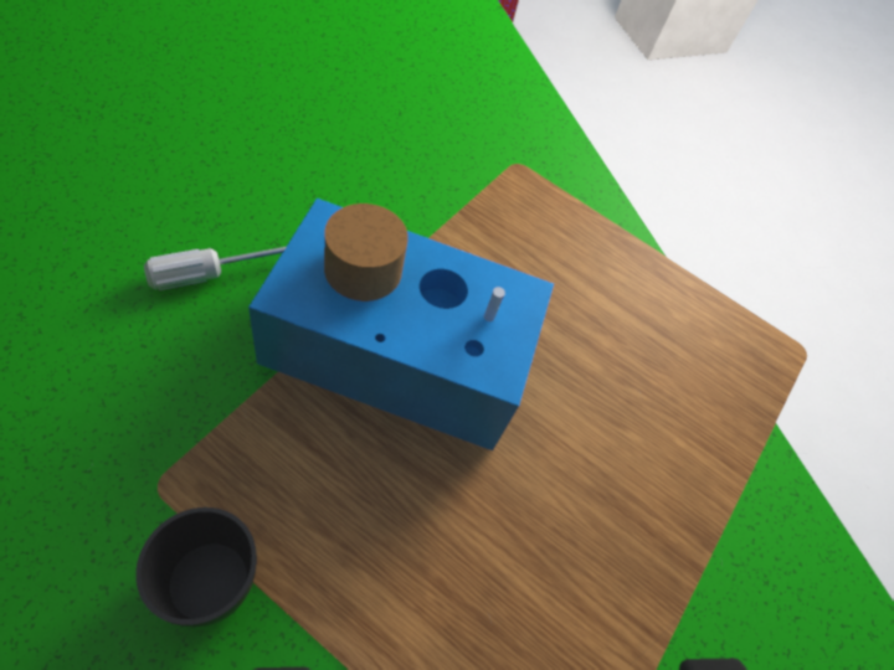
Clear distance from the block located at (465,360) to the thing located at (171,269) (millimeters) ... 4
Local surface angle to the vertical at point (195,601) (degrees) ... 90
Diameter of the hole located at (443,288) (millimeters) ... 29
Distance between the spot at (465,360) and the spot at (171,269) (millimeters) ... 199
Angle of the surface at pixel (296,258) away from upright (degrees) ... 90
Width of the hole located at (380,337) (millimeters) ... 6
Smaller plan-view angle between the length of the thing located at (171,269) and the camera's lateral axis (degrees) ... 22
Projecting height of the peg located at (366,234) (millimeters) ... 32
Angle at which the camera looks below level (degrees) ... 56
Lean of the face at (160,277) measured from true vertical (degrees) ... 36
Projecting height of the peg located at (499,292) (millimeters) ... 25
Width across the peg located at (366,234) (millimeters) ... 45
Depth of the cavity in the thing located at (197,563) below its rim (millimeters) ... 38
